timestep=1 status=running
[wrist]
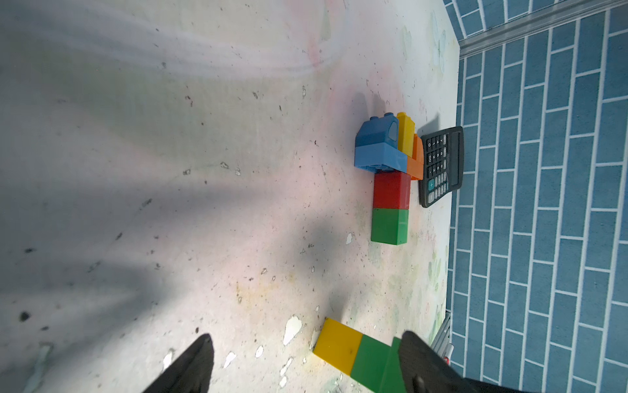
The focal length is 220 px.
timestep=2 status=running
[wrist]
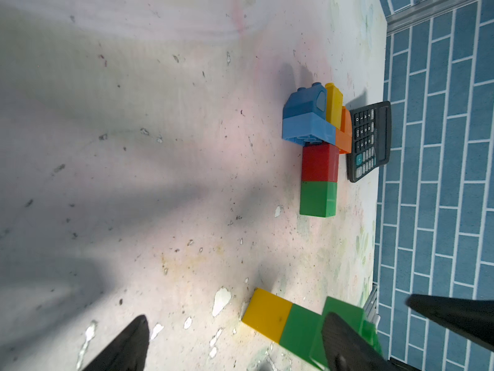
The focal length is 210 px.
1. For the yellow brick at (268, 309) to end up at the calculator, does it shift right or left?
right
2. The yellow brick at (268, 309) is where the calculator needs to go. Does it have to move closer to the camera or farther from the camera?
closer
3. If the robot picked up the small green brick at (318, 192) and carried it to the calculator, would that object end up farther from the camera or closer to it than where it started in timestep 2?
farther
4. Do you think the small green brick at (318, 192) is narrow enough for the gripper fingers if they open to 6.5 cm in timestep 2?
yes
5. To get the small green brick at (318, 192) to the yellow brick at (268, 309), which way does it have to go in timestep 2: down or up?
down
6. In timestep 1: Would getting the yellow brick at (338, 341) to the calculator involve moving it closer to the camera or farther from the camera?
farther
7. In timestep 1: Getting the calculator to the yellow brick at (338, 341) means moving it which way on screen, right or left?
left
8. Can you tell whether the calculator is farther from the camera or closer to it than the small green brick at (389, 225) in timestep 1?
farther
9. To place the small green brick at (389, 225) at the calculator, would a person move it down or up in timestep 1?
up
